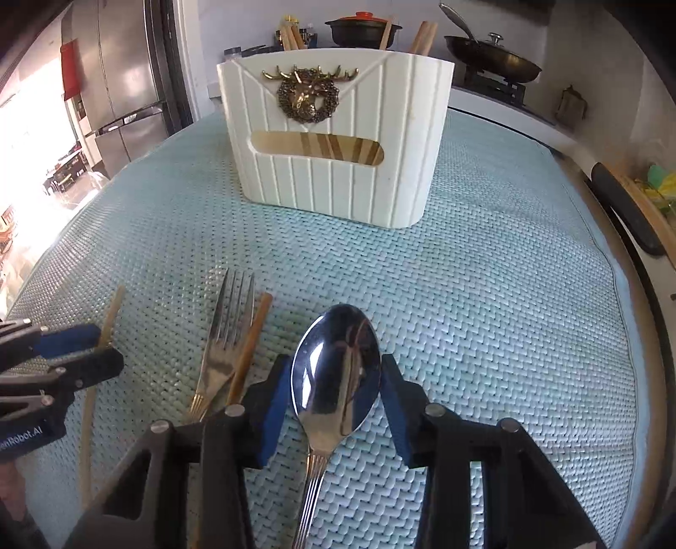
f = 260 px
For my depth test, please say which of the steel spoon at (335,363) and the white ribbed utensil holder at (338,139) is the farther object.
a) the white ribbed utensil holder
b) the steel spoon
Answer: a) the white ribbed utensil holder
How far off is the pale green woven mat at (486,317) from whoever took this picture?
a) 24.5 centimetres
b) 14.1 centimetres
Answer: b) 14.1 centimetres
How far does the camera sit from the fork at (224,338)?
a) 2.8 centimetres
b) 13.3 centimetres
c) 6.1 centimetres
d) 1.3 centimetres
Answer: b) 13.3 centimetres
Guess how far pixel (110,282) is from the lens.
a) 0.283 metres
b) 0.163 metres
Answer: b) 0.163 metres
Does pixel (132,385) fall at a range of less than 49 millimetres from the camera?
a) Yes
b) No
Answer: b) No
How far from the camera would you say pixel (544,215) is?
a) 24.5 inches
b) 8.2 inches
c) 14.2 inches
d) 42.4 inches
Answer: b) 8.2 inches
